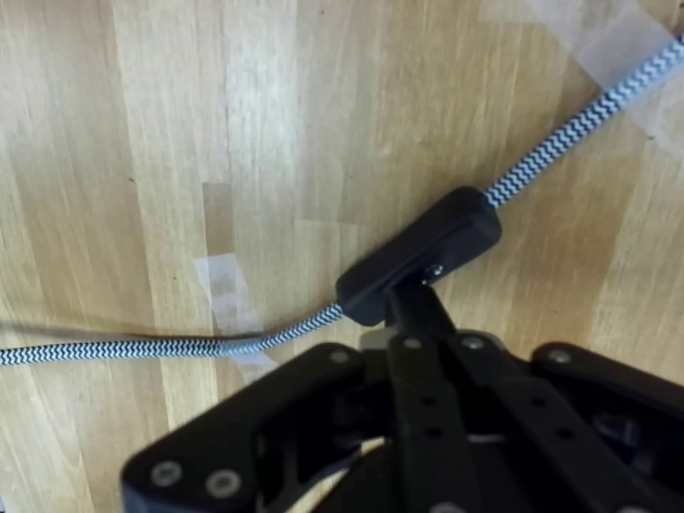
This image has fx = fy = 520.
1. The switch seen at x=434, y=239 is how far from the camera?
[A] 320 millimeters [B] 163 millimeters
[B] 163 millimeters
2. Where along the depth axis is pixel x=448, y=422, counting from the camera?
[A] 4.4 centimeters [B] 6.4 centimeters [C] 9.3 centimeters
[C] 9.3 centimeters
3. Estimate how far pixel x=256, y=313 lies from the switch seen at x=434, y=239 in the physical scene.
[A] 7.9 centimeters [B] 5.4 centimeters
[A] 7.9 centimeters
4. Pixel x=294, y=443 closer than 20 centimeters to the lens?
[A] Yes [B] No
[A] Yes
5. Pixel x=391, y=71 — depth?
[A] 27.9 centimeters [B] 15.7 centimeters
[B] 15.7 centimeters
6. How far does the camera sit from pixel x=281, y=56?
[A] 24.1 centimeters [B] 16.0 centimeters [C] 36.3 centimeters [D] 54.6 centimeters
[B] 16.0 centimeters
